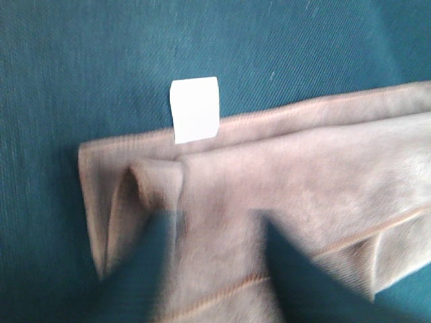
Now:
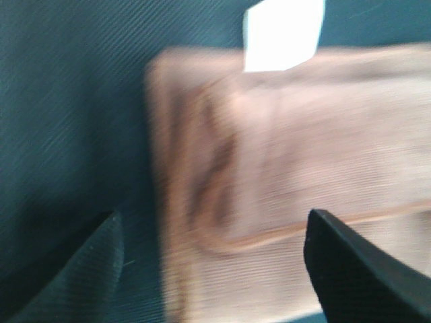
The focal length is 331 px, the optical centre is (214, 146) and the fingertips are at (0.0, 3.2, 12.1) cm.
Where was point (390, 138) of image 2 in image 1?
[303, 187]
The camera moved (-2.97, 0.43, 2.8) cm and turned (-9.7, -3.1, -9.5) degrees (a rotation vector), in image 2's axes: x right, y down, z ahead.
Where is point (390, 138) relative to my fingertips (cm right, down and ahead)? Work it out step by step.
Same point in image 1: (303, 187)
Lens distortion: small
Corrected for the turn = (303, 187) rotated by (9.7, 3.1, 9.5) degrees = (318, 147)
Parallax in x = 318 − 390 = -72 px
Pixels from centre = 318 − 214 = 104 px
Depth = (focal length × move right − pixels from centre × move ahead) ÷ parallax = (331 × (-2.97) − 104 × 2.8) ÷ (-72) = (-983.07 − 291.2) ÷ (-72) = -1274.27 ÷ (-72) = 17.7 cm
Right of the camera = (x − centre x) × depth ÷ focal length = (390 − 214) × 17.7 ÷ 331 = 9.4 cm
Down from the camera = (y − centre y) × depth ÷ focal length = (138 − 146) × 17.7 ÷ 331 = -0.4 cm
Offset = (right, down, depth) − fingertips = (9.4, -0.4, 17.7) − (0.0, 3.2, 12.1) = (9.4, -3.6, 5.6) cm
Between the fingers? no
